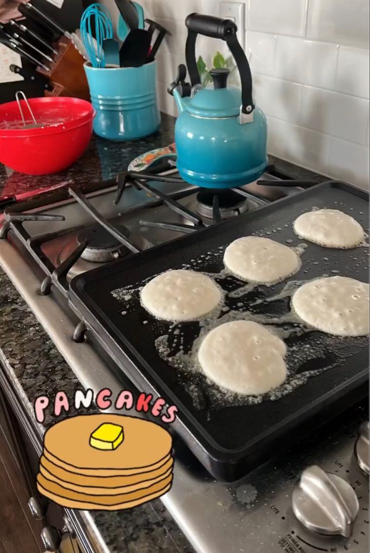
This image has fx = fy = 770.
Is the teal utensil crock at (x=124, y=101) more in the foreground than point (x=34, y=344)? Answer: nope
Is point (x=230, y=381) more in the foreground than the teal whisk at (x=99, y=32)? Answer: yep
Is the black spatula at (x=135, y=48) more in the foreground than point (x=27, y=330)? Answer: nope
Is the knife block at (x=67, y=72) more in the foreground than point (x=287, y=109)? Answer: nope
